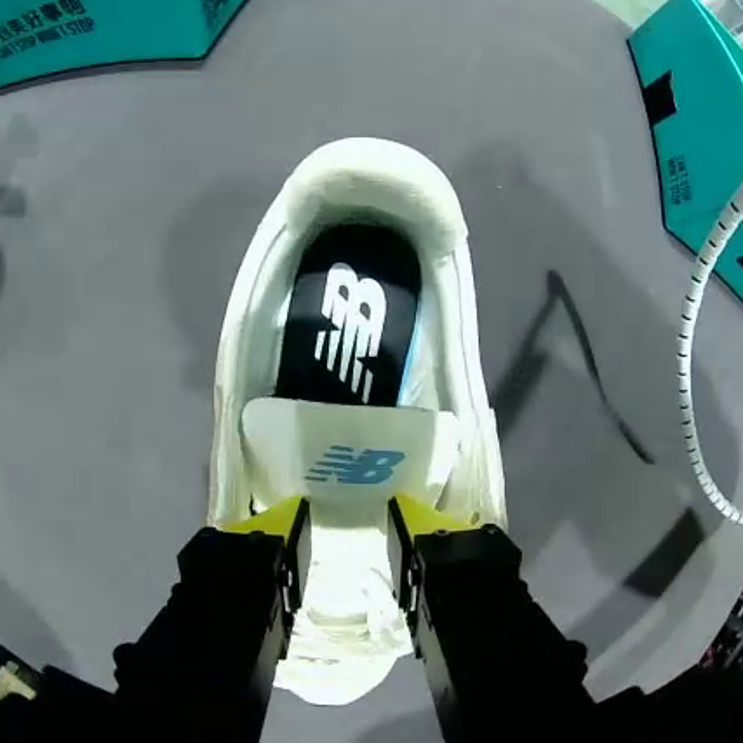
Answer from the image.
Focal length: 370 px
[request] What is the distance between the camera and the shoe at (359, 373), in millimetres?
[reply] 130 mm
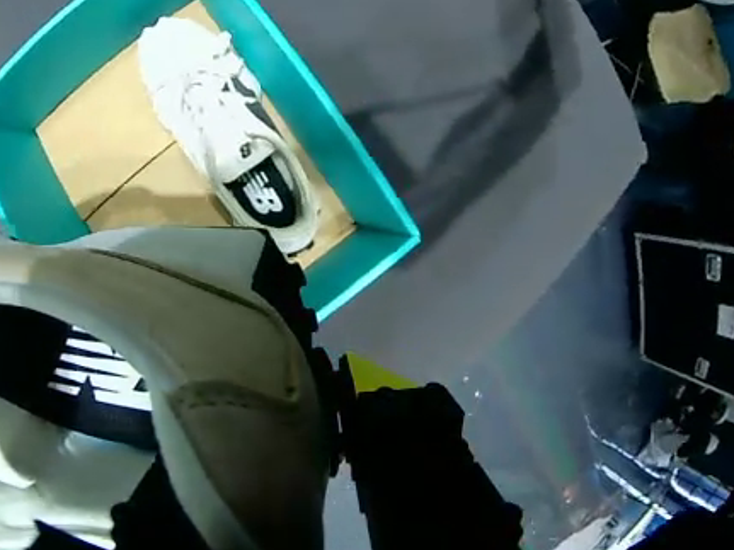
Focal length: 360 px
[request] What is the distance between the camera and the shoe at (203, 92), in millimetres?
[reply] 306 mm
